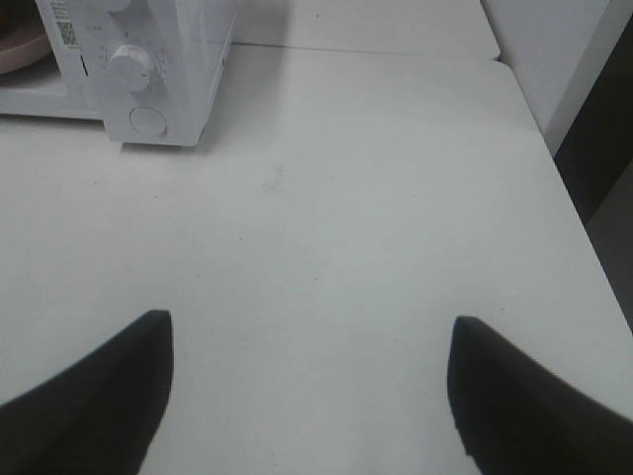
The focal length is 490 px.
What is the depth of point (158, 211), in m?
0.477
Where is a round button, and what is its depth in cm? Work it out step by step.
Pixel: (148, 121)
Edges: (131, 121), (165, 121)
Size in pixels = 165 − 131 = 34 px
True size ≈ 3.5 cm
Depth = focal length × true size / size in pixels = 490 × 3.5 / 34 = 50.4 cm
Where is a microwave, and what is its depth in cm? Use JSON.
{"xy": [133, 64], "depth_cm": 43.8}
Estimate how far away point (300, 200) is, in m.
0.495
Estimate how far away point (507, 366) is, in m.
0.098
